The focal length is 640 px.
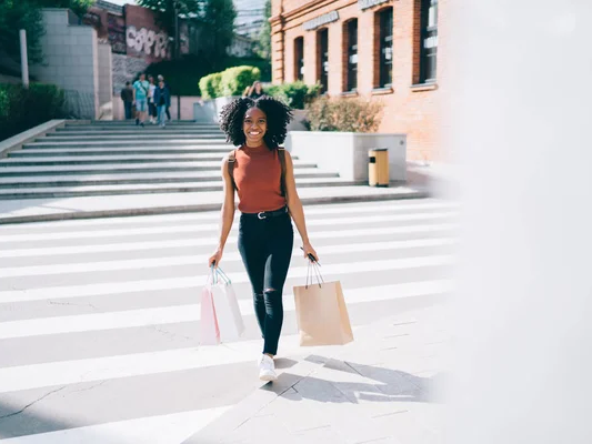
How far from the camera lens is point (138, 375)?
4304 millimetres

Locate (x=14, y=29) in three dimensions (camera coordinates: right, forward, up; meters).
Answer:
(-10.78, 24.43, 7.39)

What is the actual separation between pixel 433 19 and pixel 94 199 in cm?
1151

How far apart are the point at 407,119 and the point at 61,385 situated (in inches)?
675

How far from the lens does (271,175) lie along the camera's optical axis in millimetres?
4100

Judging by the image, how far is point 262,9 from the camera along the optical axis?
63195 millimetres

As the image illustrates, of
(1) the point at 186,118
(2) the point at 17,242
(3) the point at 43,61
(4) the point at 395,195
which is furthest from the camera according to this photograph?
(1) the point at 186,118

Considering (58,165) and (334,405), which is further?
(58,165)

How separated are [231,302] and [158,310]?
2005 millimetres

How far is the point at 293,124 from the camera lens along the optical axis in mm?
20422

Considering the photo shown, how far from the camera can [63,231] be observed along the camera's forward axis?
1008 centimetres

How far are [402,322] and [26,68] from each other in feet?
72.6

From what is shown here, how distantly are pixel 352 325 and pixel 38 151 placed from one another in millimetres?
14811

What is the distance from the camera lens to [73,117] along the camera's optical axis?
86.6 ft

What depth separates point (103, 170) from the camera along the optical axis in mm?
16181

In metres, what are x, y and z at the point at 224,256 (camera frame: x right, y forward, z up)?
(-0.91, 8.15, -0.45)

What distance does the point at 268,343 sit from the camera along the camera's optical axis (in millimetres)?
4132

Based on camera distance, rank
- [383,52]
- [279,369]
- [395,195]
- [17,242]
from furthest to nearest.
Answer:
1. [383,52]
2. [395,195]
3. [17,242]
4. [279,369]

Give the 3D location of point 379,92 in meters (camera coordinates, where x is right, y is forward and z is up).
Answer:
(2.79, 21.40, 4.33)

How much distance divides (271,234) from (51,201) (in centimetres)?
1009

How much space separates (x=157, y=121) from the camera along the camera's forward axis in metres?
26.0

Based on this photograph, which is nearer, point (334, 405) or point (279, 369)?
point (334, 405)

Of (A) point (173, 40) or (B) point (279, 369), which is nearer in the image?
(B) point (279, 369)
